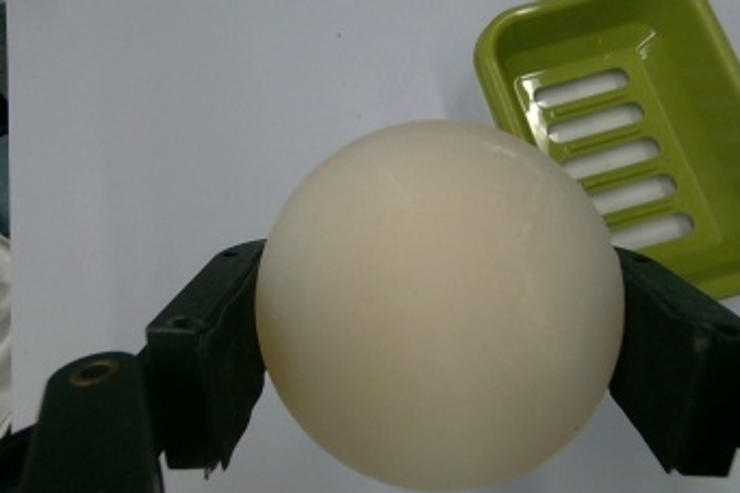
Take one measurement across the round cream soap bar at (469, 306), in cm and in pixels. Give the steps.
True span ≈ 5.8 cm
Edges: (257, 306), (621, 306)
Span in pixels = 621 - 257 = 364 px
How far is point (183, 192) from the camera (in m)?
0.22
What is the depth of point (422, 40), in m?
0.23
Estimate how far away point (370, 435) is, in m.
0.07
